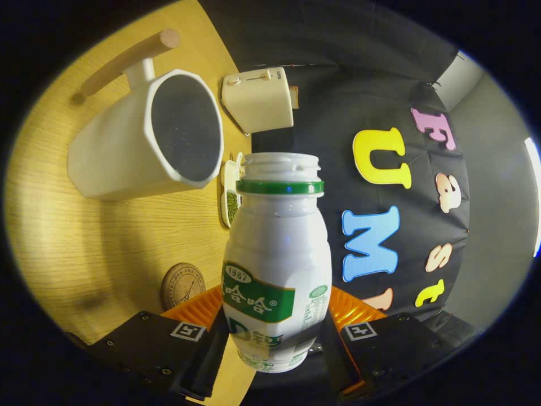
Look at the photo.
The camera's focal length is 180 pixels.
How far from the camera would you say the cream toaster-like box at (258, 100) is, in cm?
35.3 cm.
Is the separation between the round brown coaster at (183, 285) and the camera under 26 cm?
Yes.
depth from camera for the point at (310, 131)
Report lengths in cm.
73.1 cm.
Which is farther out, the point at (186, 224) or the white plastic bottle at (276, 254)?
The point at (186, 224).
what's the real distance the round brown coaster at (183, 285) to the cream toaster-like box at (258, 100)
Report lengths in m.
0.417 m.
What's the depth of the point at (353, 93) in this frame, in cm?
72.9 cm.
